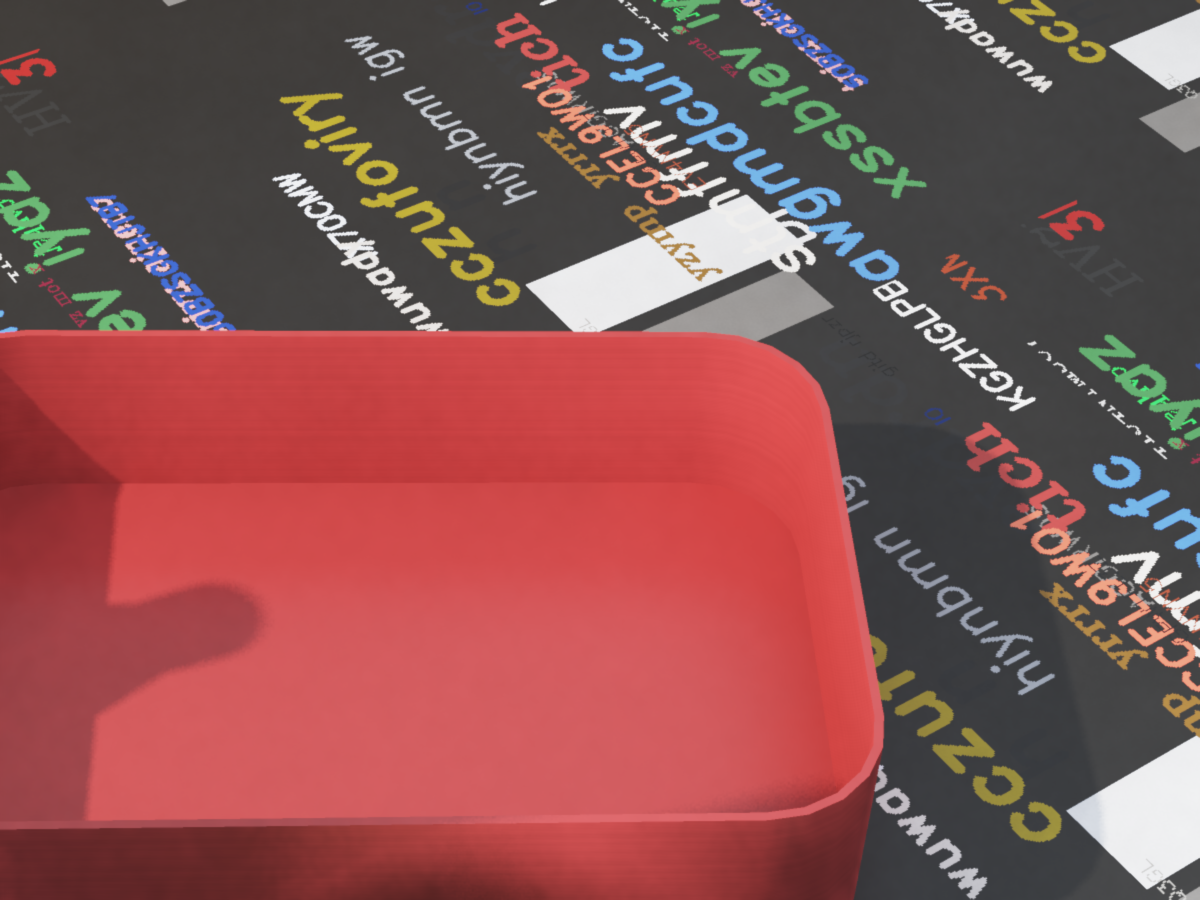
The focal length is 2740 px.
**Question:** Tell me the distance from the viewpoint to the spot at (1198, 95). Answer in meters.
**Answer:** 1.134 metres

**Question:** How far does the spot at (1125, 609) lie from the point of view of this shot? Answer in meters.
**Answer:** 0.916 metres

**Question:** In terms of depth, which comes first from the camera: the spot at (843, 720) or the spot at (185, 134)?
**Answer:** The spot at (843, 720)

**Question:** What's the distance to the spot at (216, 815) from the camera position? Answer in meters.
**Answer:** 0.827 metres

